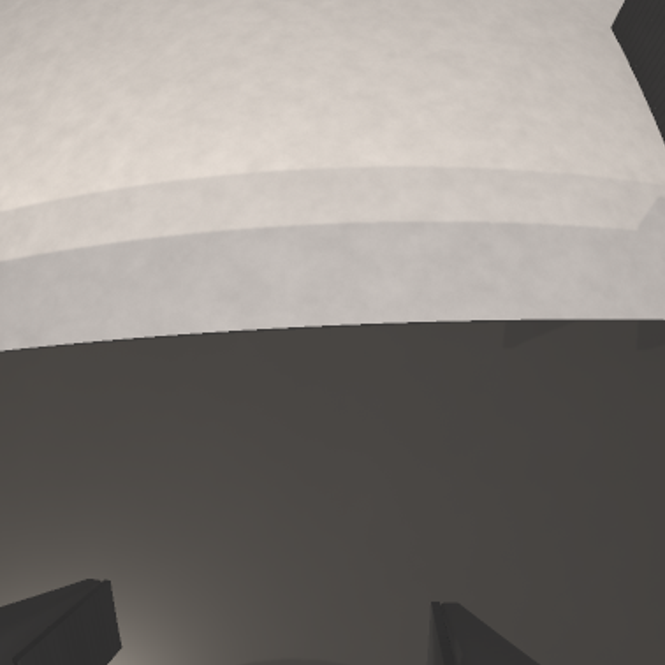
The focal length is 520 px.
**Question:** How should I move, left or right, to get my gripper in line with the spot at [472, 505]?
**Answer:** Right.

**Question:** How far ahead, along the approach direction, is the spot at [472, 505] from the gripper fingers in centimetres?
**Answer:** 16.4 centimeters.

